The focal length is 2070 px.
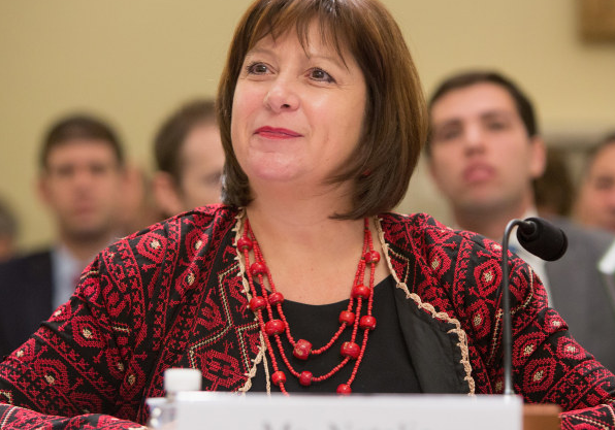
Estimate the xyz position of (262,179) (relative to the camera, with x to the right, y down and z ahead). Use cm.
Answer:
(-8, -6, 381)

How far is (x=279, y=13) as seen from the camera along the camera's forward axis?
384 cm

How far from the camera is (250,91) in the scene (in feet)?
12.5

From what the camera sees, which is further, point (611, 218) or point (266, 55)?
point (611, 218)

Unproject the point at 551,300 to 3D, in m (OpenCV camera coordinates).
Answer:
(0.73, 0.26, 6.20)

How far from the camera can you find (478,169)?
6754 millimetres

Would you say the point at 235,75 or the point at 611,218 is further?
the point at 611,218

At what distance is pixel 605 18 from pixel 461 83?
2646 millimetres

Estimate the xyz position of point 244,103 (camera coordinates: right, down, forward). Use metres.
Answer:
(-0.12, -0.21, 3.81)

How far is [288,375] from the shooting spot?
12.2 feet

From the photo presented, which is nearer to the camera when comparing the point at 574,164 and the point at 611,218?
the point at 611,218

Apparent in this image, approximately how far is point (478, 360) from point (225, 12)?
20.2 ft

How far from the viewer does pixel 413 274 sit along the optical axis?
13.0ft

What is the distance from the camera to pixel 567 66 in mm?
9800

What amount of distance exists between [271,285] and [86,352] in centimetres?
39

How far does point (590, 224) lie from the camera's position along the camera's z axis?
8296 millimetres

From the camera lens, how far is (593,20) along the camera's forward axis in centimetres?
955

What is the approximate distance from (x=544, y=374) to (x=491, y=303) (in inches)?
7.9

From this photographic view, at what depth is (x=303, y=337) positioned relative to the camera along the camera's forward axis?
3.80 meters

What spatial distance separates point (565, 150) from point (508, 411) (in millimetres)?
7603

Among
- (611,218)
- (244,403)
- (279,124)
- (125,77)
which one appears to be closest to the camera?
(244,403)

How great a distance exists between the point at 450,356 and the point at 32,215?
6.48 m

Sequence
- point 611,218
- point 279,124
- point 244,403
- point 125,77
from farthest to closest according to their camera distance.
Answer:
1. point 125,77
2. point 611,218
3. point 279,124
4. point 244,403
